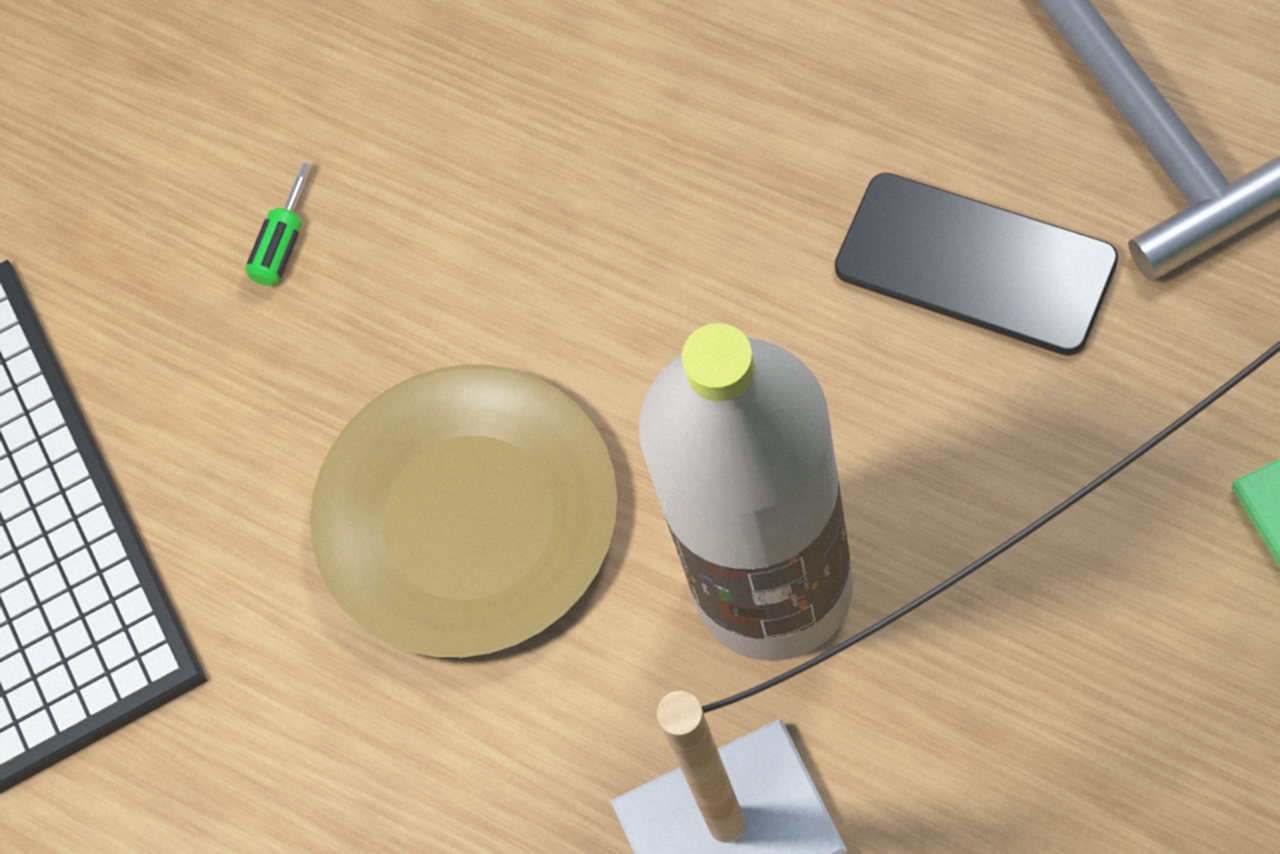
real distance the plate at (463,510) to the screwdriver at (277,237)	0.21 m
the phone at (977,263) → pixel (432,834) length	0.44 m
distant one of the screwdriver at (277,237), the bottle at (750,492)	the screwdriver
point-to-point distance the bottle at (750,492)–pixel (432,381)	0.34 m
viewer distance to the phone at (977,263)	1.36 m
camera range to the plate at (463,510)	1.35 m
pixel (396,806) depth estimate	1.29 m
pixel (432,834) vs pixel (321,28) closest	pixel (432,834)
